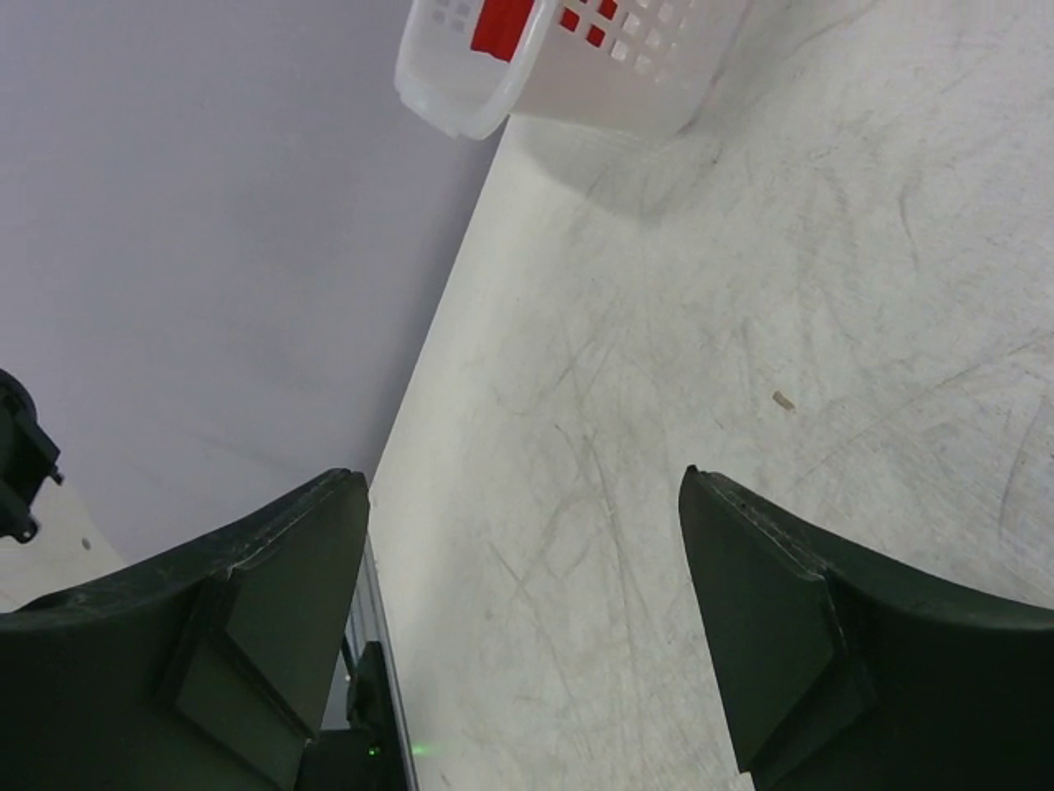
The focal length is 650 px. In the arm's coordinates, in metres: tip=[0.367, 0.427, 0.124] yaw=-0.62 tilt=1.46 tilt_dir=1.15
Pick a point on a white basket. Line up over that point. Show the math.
White basket: at (634, 73)
Spot straight below the gripper: (838, 537)
Gap right in the image ≈ -0.009 m
Gap up in the image ≈ 0.191 m
Image right, in the arm's axes = (cos(yaw), sin(yaw)) = (cos(-0.62), sin(-0.62)) = (0.814, -0.581)
Image up, in the arm's axes = (-sin(yaw), cos(yaw)) = (0.581, 0.814)
Move = gap right × image right + gap up × image up = -0.009 × (0.814, -0.581) + 0.191 × (0.581, 0.814) = (0.104, 0.161) m
Target = tip + move = (0.367, 0.427) + (0.104, 0.161) = (0.471, 0.588) m
Length of the move = √(0.104² + 0.161²) = 0.192 m
Lined up already (within 0.02 m)? 0.192 ≥ 0.02, so no
